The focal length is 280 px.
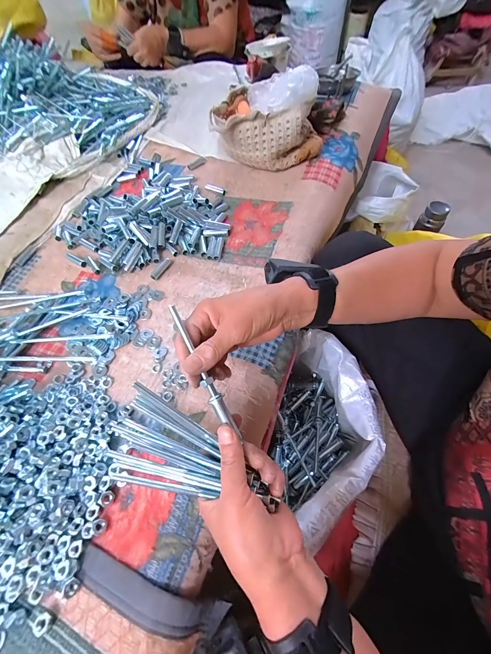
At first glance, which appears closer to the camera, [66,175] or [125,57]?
[66,175]

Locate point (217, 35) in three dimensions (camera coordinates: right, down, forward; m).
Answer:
(-0.092, -0.944, 0.910)

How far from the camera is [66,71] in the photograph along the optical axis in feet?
2.455

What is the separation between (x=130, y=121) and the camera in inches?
27.47

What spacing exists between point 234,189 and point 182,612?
60.7 cm

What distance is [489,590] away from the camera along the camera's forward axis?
23.0 cm

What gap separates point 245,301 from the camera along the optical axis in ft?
0.894

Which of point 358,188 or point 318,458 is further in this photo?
point 358,188

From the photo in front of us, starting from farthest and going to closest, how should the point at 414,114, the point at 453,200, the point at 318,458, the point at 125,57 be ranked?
1. the point at 453,200
2. the point at 414,114
3. the point at 125,57
4. the point at 318,458

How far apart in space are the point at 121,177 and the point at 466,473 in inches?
29.01

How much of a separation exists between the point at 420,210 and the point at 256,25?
1.508m

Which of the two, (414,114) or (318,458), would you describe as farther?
(414,114)

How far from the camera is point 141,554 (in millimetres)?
265

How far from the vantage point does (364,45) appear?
105.3cm

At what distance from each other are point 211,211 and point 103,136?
0.373 meters

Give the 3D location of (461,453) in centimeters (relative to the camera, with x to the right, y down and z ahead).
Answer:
(21.0, 12.3, 27.4)

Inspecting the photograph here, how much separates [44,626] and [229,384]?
263 mm

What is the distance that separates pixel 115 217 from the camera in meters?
0.490

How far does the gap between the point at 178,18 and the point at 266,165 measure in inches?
35.39

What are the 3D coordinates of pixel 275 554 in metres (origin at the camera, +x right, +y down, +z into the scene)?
(0.023, 0.171, 0.210)

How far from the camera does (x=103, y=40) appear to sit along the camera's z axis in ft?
2.726

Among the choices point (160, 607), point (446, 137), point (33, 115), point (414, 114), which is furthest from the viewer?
point (446, 137)

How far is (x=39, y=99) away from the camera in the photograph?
26.81 inches
